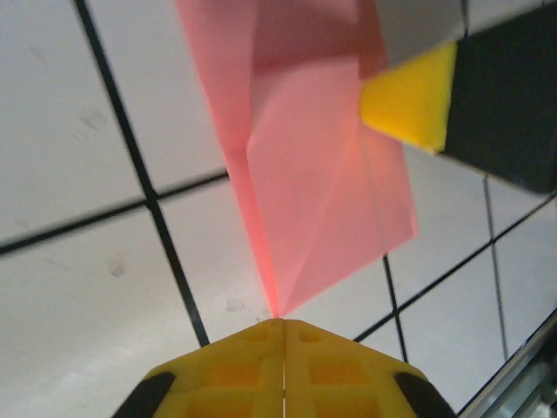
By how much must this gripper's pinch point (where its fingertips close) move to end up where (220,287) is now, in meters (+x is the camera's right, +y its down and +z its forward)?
(-0.023, -0.004, 0.040)

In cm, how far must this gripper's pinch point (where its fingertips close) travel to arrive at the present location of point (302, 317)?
6.4

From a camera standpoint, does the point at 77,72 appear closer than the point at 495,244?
Yes

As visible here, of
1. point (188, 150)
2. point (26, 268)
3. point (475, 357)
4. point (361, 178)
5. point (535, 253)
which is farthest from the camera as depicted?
point (535, 253)

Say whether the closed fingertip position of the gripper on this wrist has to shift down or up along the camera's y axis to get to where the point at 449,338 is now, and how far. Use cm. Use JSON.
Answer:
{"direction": "down", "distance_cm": 4.6}

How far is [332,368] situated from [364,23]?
152 mm

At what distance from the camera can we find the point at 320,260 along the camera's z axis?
158mm

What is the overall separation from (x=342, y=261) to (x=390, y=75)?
0.084 metres

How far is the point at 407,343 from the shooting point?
0.641 feet

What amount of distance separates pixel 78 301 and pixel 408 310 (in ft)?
0.537

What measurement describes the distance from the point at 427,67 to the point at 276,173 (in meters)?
0.066

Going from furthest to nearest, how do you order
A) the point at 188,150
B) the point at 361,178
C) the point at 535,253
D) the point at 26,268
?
the point at 535,253
the point at 361,178
the point at 188,150
the point at 26,268

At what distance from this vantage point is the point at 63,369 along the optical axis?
0.109 meters

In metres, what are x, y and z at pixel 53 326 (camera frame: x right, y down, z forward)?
(-0.070, 0.036, 0.106)

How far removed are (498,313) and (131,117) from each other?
267 millimetres

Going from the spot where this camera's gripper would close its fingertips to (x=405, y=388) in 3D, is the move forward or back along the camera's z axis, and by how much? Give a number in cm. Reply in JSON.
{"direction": "back", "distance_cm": 3.4}

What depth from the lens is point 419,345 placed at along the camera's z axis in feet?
0.659

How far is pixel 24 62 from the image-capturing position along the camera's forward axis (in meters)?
0.097

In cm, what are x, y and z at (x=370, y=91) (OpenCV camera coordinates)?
(3.8, -4.8, 13.9)

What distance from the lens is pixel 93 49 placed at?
10.6cm

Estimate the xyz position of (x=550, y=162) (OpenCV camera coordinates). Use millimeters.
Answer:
(81, -14, 101)

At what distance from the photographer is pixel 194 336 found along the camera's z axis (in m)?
0.130

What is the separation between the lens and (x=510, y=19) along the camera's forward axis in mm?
97

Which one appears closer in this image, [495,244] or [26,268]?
[26,268]

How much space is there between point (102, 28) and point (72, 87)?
0.021m

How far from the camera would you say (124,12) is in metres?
0.109
